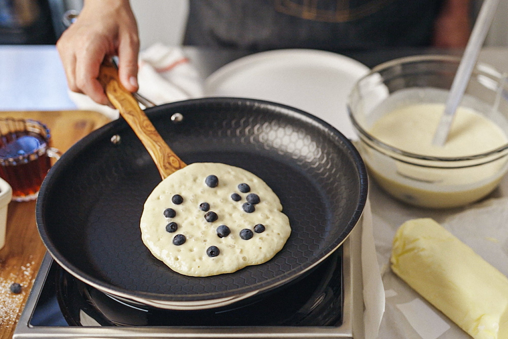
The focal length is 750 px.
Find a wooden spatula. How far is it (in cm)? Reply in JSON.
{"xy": [138, 121], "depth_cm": 74.0}
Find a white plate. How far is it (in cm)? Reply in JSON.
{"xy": [293, 81], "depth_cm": 102.2}
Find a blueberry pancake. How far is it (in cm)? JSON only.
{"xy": [213, 220], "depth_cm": 66.7}
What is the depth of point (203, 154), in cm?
77.4
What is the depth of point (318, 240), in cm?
66.9
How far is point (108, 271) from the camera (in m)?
0.648
